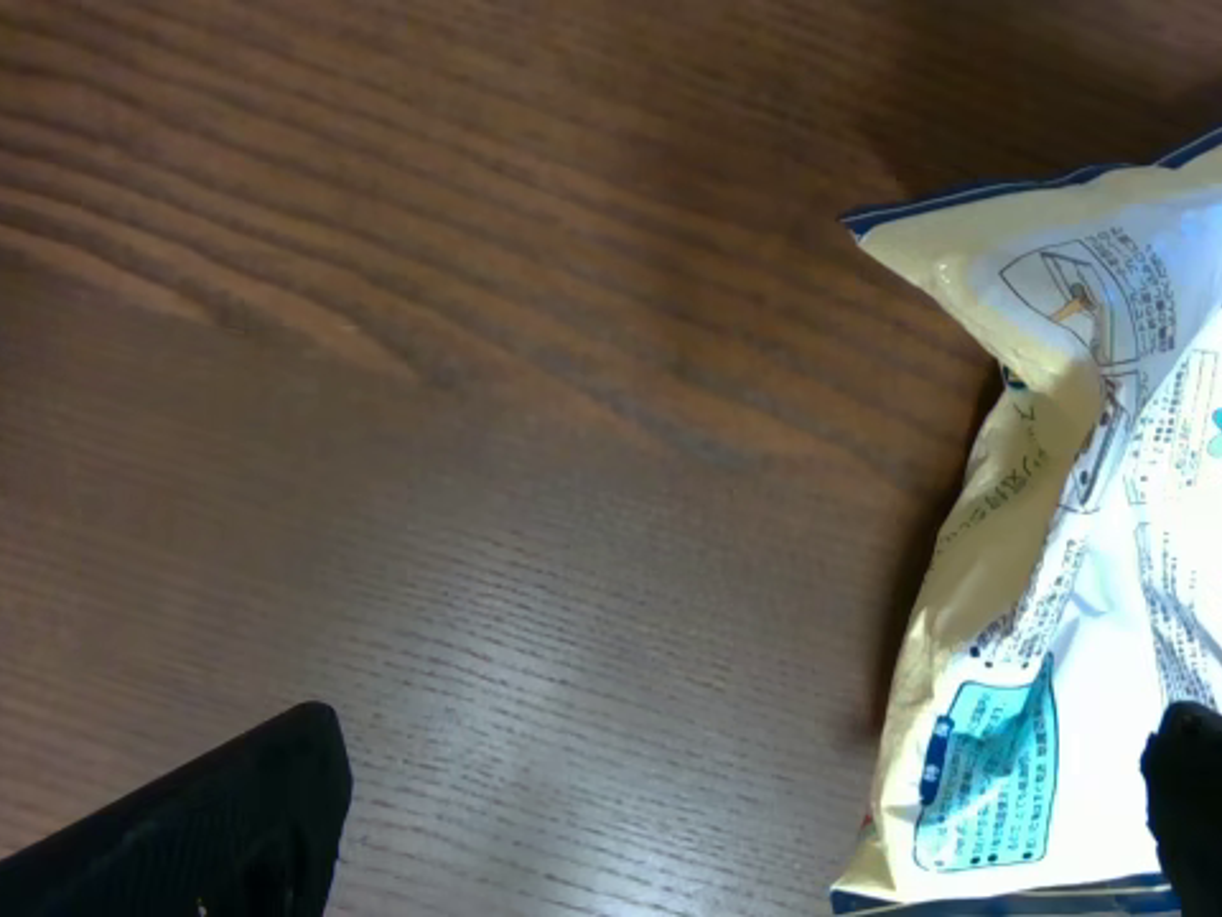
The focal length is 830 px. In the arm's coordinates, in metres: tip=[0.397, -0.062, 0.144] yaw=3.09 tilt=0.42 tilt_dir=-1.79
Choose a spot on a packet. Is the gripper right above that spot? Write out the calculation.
Packet: pixel (1121, 271)
Where the gripper would land: (696, 548)
Gap right in the picture ≈ 0.084 m
Gap up in the picture ≈ 0.070 m
Picture right, in the arm's axes = (cos(yaw), sin(yaw)) = (cos(3.09), sin(3.09)) = (-0.999, 0.052)
Picture up, in the arm's axes = (-sin(yaw), cos(yaw)) = (-0.052, -0.999)
Move = gap right × picture right + gap up × picture up = 0.084 × (-0.999, 0.052) + 0.070 × (-0.052, -0.999) = (-0.088, -0.066) m
Goal = tip + move = (0.397, -0.062) + (-0.088, -0.066) = (0.309, -0.128) m
Distance to move = √((-0.088)² + (-0.066)²) = 0.110 m
Lined up (within 0.02 m)? 0.110 ≥ 0.02, so no
